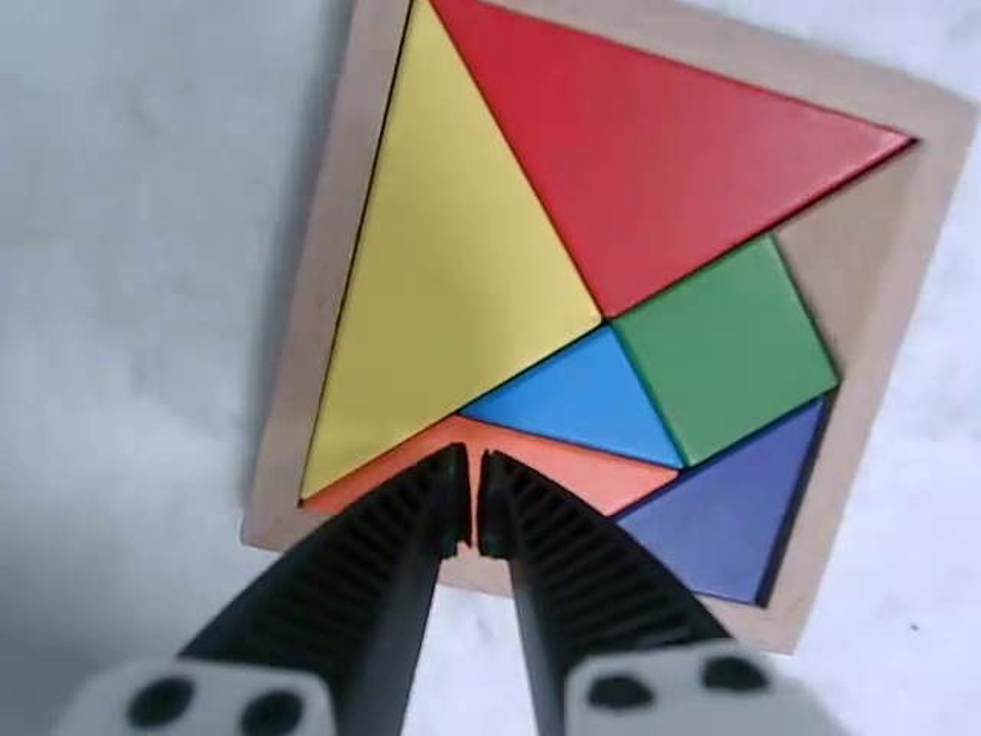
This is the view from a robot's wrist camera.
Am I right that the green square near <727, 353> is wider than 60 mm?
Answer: nope
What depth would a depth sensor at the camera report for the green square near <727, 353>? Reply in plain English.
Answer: The green square near <727, 353> has a depth from the camera of 135 mm.
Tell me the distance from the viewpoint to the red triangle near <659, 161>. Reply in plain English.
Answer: Looking through the camera, the red triangle near <659, 161> is about 129 mm away.
